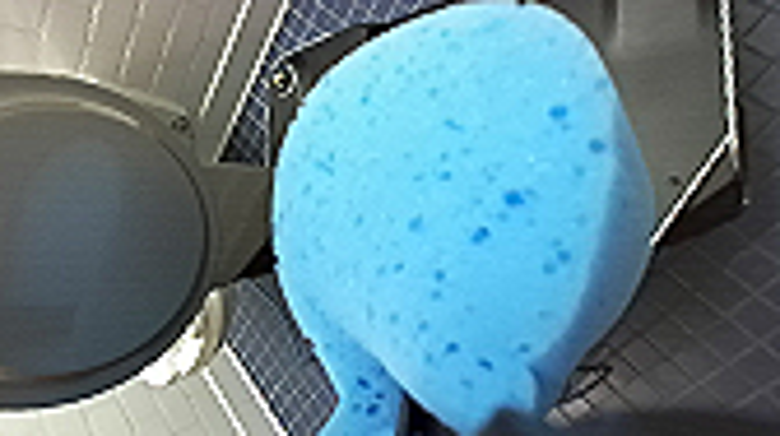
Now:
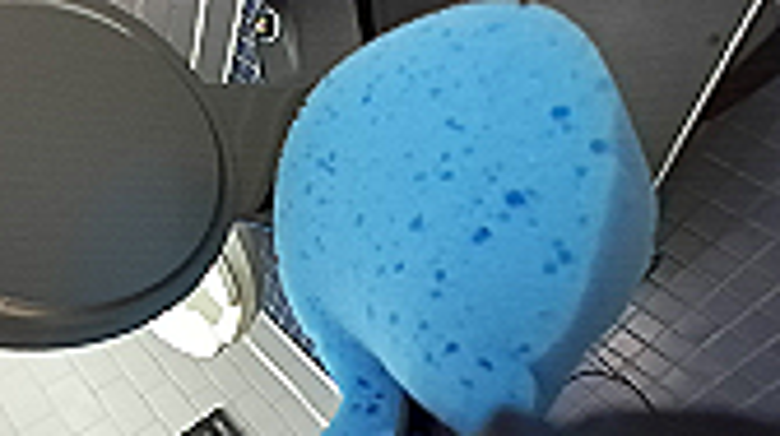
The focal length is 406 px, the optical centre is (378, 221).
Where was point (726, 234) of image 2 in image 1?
[682, 348]
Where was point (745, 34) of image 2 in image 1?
[700, 179]
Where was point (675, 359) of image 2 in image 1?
out of view
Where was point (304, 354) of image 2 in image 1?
[260, 396]
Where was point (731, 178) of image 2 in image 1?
[690, 295]
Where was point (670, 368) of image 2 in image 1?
out of view
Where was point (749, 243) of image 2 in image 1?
[702, 360]
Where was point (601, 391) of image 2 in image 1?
out of view
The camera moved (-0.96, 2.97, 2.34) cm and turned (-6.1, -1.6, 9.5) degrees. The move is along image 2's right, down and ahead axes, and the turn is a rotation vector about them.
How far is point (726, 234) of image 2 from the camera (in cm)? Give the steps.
Same point in image 1: (682, 348)
Lens distortion: small
Corrected for the turn = (682, 348) rotated by (6.1, 1.6, -9.5) degrees = (707, 252)
Parallax in x = 707 - 726 = -19 px
Pixels from centre = 707 - 378 = 329 px
Depth = (focal length · move right - pixels from centre · move ahead) / parallax = (406 · (-0.96) - 329 · 2.34) / (-19) = (-389.76 - 769.86) / (-19) = -1159.62 / (-19) = 61.0 cm
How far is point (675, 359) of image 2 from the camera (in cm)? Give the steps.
Same point in image 1: out of view, so can't triangulate
Estimated depth ≈ 68.2 cm
